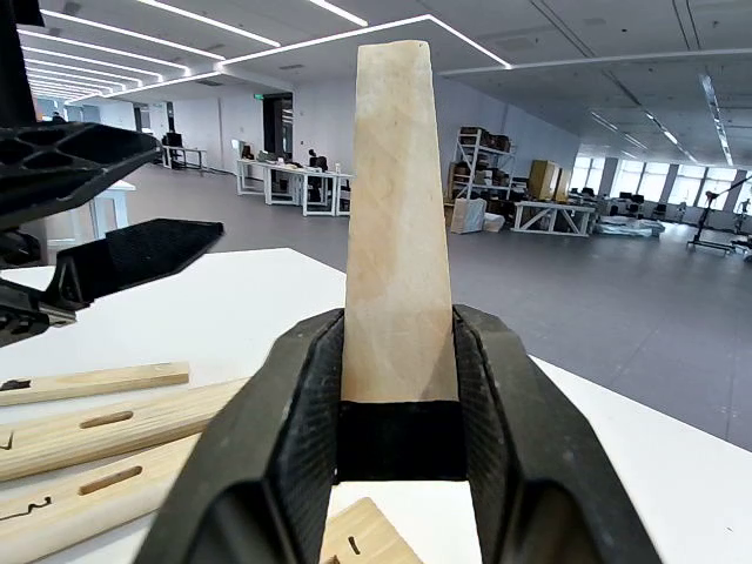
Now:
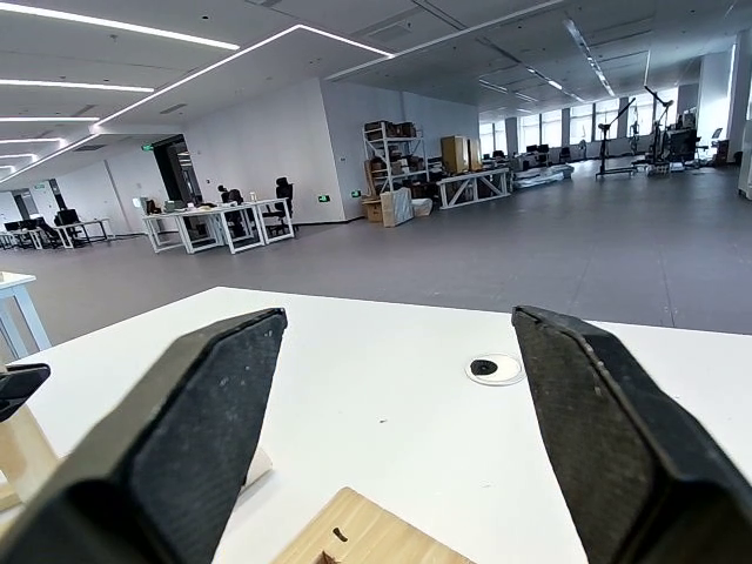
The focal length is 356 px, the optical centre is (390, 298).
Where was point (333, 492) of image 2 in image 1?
[350, 494]
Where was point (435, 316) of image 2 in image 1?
hidden
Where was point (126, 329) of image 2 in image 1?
[200, 265]
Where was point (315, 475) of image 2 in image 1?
hidden
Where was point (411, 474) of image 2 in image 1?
[428, 505]
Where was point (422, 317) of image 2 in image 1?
hidden
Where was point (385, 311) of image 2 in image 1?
hidden
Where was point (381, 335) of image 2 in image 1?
hidden
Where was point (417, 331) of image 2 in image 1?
hidden
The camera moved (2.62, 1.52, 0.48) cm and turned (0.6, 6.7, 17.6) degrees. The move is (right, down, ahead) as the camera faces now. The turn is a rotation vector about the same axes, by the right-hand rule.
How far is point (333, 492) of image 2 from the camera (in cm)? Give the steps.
Match in image 1: (350, 494)
Lens distortion: small
With the camera's turn undone = (350, 494) rotated by (-0.6, -6.7, -17.6) degrees = (371, 510)
Shift in x = 371 - 333 = 38 px
Pixels from centre = 371 - 390 = -19 px
Depth = (focal length × move right - pixels from centre × move ahead) / shift = (356 × 2.62 - (-19) × 0.48) / 38 = (932.72 - (-9.12)) / 38 = 941.84 / 38 = 24.8 cm
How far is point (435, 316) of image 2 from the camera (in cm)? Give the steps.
Match in image 1: hidden, so can't triangulate
Estimated depth ≈ 50.2 cm
